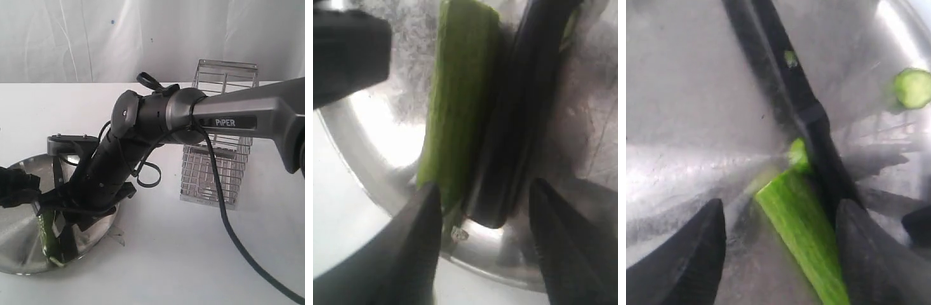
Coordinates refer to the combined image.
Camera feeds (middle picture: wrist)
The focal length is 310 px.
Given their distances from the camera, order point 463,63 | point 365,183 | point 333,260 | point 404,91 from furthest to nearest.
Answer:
point 333,260 → point 365,183 → point 404,91 → point 463,63

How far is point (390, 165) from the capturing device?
17.0cm

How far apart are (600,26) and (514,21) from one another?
3.1cm

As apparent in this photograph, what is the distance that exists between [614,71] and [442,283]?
13.0 centimetres

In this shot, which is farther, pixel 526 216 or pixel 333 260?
pixel 333 260

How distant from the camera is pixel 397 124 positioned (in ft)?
0.538

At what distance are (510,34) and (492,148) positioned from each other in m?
0.045

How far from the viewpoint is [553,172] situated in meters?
0.124

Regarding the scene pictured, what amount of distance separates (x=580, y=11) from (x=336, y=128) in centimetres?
14.5

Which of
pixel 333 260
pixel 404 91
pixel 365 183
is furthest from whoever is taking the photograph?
pixel 333 260

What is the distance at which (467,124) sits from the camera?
0.117 m

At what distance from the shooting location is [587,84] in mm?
112

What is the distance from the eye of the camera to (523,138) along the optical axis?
0.386ft

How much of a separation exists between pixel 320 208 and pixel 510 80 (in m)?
0.158

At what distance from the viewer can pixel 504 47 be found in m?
0.122

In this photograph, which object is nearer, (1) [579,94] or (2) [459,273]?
(1) [579,94]

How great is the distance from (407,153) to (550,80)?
84 millimetres

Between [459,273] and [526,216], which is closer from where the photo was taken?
[526,216]

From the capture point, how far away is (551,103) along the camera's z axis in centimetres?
12.0

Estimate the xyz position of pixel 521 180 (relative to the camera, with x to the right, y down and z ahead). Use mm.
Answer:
(23, 12, 129)

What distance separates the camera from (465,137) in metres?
0.119

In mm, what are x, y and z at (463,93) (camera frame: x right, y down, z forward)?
(-1, -21, 112)

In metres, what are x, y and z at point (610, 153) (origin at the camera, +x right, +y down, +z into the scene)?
(0.052, 0.000, 0.112)
